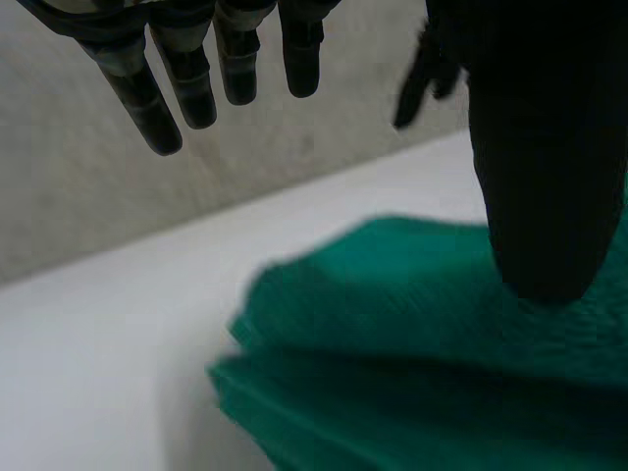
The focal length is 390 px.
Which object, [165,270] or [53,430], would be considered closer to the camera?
[53,430]

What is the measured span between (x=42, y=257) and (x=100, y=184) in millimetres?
135

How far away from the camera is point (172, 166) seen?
61.2 centimetres

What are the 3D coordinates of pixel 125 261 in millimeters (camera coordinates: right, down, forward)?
(-266, 32, 537)

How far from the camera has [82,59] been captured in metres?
0.530

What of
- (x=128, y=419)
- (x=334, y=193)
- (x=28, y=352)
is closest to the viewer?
(x=128, y=419)

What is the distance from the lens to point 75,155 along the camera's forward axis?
551mm

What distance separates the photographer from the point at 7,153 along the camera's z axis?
517 mm

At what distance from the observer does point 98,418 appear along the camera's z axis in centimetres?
27.5

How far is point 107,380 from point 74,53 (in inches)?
18.04

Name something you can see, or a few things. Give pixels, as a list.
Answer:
- towel (412, 353)

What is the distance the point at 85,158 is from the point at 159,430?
45.3 centimetres

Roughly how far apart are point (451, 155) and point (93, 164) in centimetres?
59.1

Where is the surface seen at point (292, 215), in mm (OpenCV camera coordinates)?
(-32, -34, 563)

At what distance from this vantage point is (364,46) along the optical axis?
71.2 centimetres

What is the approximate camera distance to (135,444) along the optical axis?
0.252m

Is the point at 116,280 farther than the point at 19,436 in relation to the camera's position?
Yes

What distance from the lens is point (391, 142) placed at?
78.7cm
